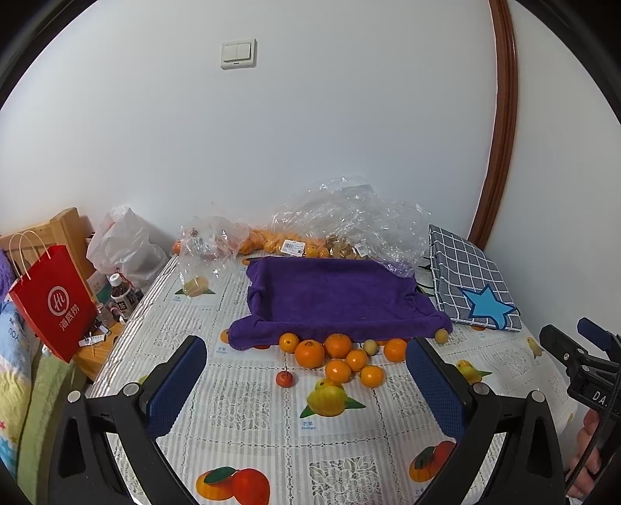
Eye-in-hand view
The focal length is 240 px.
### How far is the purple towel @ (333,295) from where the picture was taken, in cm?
Approximately 47.6 cm.

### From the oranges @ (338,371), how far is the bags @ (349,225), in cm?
About 40.1 cm.

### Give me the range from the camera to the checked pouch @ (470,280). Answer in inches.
It's roughly 20.1 in from the lens.

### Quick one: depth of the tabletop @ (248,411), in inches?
10.0 in or so.

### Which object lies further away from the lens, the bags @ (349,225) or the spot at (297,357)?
Looks like the bags @ (349,225).

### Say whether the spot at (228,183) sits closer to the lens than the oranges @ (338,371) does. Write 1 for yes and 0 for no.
0

